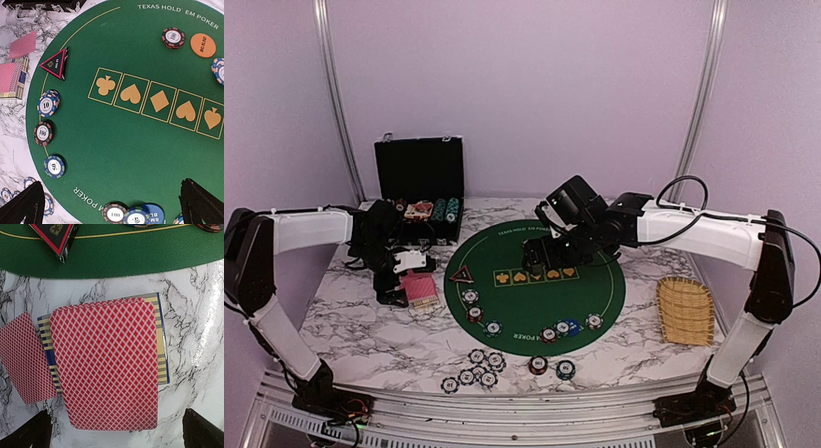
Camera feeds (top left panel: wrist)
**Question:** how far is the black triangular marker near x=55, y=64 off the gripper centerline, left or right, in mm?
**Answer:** Left: 103 millimetres

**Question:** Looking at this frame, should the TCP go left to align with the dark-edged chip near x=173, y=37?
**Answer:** No

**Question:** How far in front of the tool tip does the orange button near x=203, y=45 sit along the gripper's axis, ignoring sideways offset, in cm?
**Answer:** 19.7 centimetres

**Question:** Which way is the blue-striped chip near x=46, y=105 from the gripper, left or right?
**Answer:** Left

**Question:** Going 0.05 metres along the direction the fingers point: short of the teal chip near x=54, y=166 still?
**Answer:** Yes

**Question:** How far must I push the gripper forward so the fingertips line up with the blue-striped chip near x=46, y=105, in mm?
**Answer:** 180 millimetres

